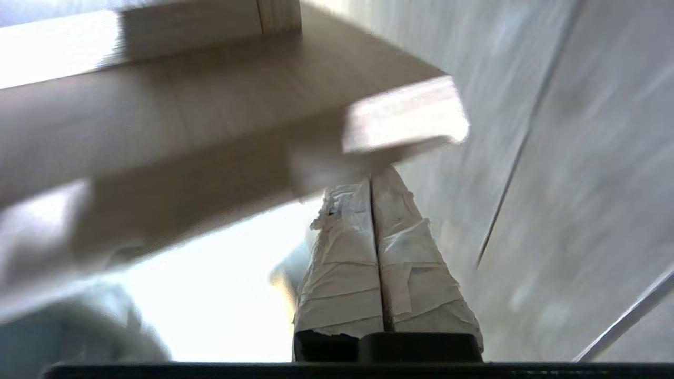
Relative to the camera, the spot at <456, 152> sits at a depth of 24.5 centimeters.
